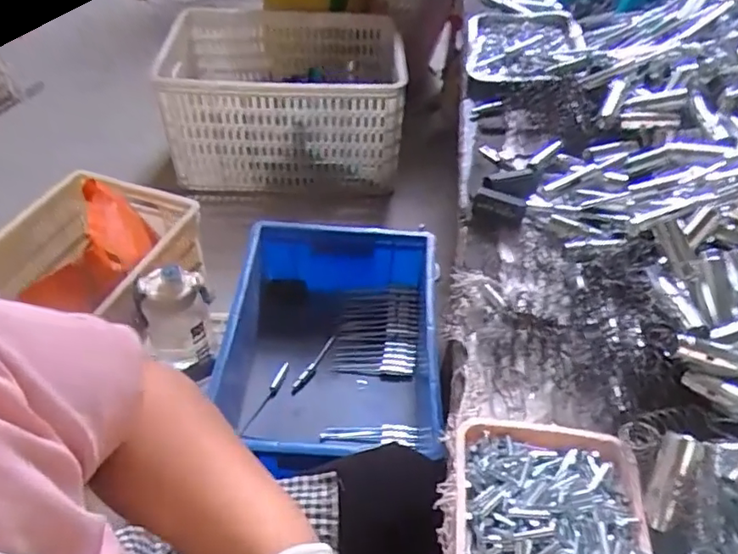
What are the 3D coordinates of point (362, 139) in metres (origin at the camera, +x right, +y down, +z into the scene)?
(-0.016, -0.359, 1.497)

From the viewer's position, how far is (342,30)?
1.63 meters

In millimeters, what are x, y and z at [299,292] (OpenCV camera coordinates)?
(-121, 26, 984)

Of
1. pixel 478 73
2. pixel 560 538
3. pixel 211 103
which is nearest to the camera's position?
pixel 560 538

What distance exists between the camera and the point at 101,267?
3.348ft

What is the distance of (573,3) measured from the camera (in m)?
1.02

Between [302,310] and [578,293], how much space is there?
0.51m

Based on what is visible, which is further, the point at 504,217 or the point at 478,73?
the point at 478,73

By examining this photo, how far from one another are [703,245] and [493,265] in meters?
0.21

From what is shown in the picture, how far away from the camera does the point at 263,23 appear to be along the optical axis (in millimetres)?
1601

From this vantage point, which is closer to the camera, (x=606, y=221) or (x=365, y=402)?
(x=606, y=221)

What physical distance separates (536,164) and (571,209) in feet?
0.34

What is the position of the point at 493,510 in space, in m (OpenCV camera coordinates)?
(0.092, 0.173, 0.419)

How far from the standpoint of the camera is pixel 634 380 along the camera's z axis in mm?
493

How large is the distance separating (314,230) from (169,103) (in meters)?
0.73

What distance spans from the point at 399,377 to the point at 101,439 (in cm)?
63.4

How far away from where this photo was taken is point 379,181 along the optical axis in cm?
164.1

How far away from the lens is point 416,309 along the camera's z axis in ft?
3.22

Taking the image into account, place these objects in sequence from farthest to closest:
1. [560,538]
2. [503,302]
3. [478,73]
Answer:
[478,73], [503,302], [560,538]

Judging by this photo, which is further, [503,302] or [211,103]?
[211,103]

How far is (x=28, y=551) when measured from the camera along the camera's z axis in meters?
0.23

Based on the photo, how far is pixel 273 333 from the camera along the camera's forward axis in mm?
939

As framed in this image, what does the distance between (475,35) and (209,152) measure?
2.694ft
